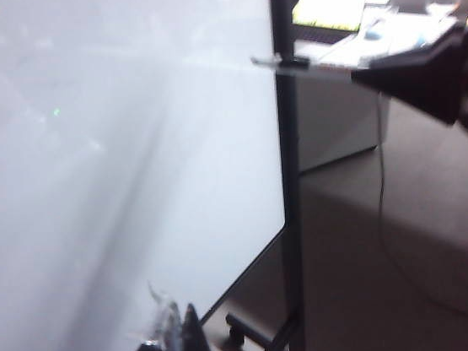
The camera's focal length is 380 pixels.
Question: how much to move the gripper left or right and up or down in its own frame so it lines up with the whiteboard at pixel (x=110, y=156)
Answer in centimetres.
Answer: It's 10.0 centimetres left and 9.9 centimetres down.

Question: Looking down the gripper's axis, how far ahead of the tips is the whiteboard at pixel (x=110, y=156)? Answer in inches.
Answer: Roughly 10.9 inches ahead of the tips.

